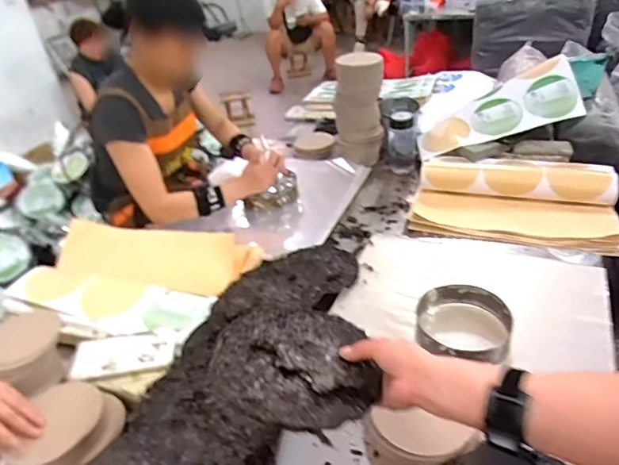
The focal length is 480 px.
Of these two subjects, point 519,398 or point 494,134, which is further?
point 494,134

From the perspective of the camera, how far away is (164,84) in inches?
51.48

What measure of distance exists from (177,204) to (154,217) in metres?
0.072

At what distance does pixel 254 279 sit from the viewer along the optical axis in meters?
1.044

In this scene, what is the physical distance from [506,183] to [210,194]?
2.638 feet

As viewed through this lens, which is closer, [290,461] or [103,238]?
[290,461]

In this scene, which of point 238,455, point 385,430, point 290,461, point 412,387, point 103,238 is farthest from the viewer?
point 103,238

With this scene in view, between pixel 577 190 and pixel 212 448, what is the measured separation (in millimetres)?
1070

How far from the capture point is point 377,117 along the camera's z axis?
1.580 m

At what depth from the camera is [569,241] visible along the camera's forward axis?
1.120 meters

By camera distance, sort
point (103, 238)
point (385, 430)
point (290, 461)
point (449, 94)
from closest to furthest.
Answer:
point (385, 430), point (290, 461), point (103, 238), point (449, 94)

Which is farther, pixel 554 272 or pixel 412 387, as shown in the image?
pixel 554 272

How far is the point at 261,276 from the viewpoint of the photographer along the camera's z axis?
1.068 m

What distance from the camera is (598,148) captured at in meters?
1.394

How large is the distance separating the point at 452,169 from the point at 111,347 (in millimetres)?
979

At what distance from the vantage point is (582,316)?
3.086 ft

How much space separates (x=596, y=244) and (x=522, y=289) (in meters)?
0.254

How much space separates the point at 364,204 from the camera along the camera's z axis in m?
1.400

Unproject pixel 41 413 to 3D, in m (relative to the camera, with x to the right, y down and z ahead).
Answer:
(-0.425, 0.287, 0.766)

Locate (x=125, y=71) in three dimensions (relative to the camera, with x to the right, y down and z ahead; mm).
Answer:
(-482, -423, 1268)

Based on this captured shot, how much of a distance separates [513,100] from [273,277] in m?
0.932

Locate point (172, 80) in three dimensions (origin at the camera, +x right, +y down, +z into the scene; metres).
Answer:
(-0.376, -0.416, 1.325)

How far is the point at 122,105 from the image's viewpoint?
1.221 meters
